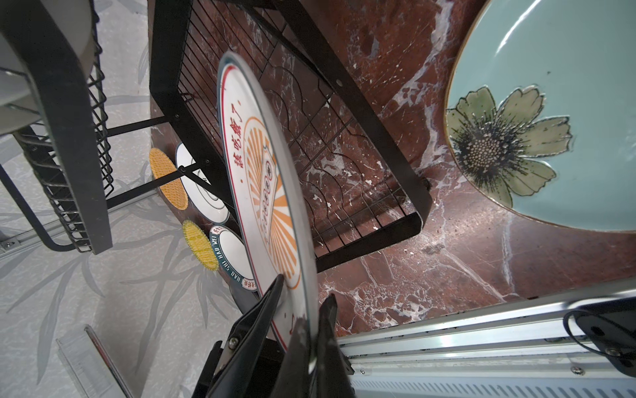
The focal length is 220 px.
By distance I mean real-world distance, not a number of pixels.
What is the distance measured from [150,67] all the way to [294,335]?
456mm

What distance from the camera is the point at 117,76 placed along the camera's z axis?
1.682ft

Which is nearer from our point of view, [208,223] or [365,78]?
[365,78]

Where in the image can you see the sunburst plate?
[268, 179]

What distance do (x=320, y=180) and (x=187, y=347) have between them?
730mm

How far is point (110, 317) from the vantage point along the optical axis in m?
0.667

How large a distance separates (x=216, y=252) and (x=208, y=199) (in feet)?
0.546

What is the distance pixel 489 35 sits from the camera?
173 mm

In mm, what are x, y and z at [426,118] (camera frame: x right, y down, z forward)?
(122, -80, 234)

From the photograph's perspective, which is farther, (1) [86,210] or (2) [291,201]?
(1) [86,210]

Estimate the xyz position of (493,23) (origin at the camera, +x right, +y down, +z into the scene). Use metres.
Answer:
(0.138, -0.124, 0.168)

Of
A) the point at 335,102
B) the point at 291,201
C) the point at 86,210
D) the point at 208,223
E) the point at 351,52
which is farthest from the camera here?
the point at 208,223

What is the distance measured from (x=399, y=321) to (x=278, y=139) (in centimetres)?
39.7

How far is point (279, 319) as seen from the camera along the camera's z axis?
180 millimetres

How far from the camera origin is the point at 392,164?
21.3cm

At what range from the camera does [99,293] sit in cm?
67.8

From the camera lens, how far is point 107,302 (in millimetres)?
678

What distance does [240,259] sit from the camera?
62.6 cm
